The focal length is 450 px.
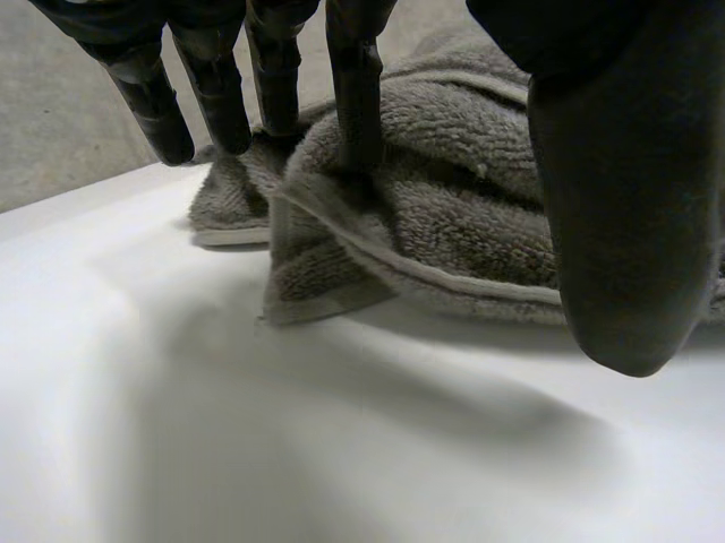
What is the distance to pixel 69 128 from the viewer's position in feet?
1.665

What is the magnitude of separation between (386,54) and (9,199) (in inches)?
23.45

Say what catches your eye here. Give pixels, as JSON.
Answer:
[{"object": "towel", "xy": [453, 216]}]

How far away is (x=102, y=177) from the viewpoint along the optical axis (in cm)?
54.0

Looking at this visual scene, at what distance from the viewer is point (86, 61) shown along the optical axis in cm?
50.2

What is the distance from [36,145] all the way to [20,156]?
0.80 inches

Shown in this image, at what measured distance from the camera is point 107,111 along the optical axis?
52.7 cm

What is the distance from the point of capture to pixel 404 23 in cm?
77.3

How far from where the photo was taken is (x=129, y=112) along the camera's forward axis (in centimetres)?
54.2

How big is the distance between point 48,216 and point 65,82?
6.49 inches

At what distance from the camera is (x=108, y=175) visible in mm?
544

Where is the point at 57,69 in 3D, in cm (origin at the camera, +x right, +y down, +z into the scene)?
(-33.8, -22.7, 48.6)

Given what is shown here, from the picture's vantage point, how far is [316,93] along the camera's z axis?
701 mm

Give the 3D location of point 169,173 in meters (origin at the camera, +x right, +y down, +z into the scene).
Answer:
(-0.228, -0.120, 0.521)

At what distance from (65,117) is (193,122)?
0.146 m
